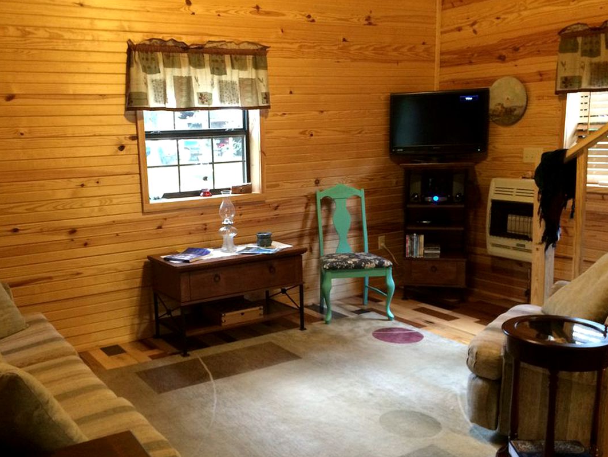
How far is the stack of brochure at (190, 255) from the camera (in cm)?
415.2
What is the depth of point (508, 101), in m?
4.789
